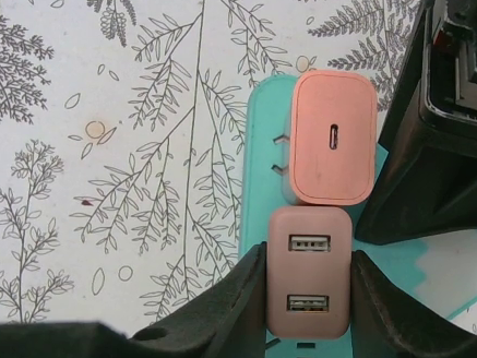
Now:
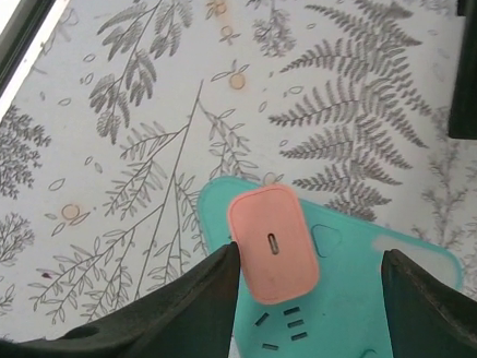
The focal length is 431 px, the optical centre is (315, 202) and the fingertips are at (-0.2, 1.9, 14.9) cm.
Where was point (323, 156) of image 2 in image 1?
[355, 30]
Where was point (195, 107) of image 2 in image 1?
out of view
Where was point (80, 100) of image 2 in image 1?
[74, 0]
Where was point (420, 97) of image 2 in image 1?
out of view
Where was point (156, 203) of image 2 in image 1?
[186, 107]
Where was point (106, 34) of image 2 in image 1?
out of view
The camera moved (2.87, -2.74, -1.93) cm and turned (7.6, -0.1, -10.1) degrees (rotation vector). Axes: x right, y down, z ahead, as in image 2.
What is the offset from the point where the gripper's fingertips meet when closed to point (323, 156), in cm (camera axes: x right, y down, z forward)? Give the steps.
Match in image 1: (355, 30)
Lens distortion: small
Corrected for the turn = (355, 30) rotated by (-7.6, 0.1, 10.1) degrees = (378, 102)
Disparity in x = 378 - 323 = 55 px
Pixels from centre = 378 - 315 = 63 px
Depth = (focal length * move right - pixels from centre * move ahead) / disparity = (431 * 2.87 - 63 * (-1.93)) / 55 = (1236.97 - (-121.59)) / 55 = 1358.56 / 55 = 24.7 cm
Right of the camera = (x - centre x) * depth / focal length = (323 - 315) * 24.7 / 431 = 0.5 cm
Down from the camera = (y - centre y) * depth / focal length = (156 - 202) * 24.7 / 431 = -2.6 cm
Offset = (right, down, depth) - fingertips = (0.5, -2.6, 24.7) - (-0.2, 1.9, 14.9) = (0.7, -4.5, 9.8) cm
Between the fingers? no
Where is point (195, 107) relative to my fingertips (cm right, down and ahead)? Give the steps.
Match in image 1: out of view, so can't triangulate
Depth: about 22.7 cm
Right of the camera = (x - centre x) * depth / focal length = (195 - 315) * 22.7 / 431 = -6.3 cm
Down from the camera = (y - centre y) * depth / focal length = (107 - 202) * 22.7 / 431 = -5.0 cm
Offset = (right, down, depth) - fingertips = (-6.3, -5.0, 22.7) - (-0.2, 1.9, 14.9) = (-6.1, -6.9, 7.8) cm
Between the fingers? no
